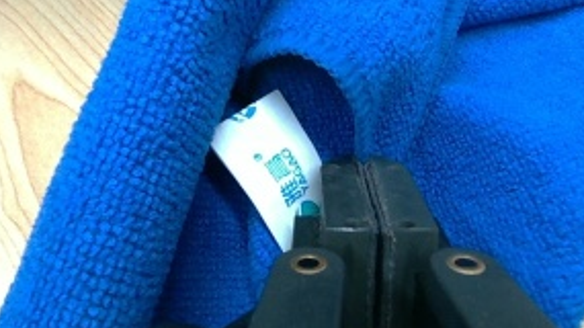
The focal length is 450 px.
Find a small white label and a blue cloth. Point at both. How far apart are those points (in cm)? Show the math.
Small white label: pixel (263, 146), depth ≈ 9.5 cm
Blue cloth: pixel (437, 50), depth ≈ 10.5 cm
Gap across the image ≈ 4.6 cm
Depth gap = 10.5 - 9.5 = 1.0 cm
Straight-line distance = √(gap across the image² + depth gap²) = √(4.6² + 1.0²) = 4.7 cm
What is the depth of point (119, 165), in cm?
7.1
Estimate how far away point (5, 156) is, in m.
0.129
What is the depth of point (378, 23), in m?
0.094
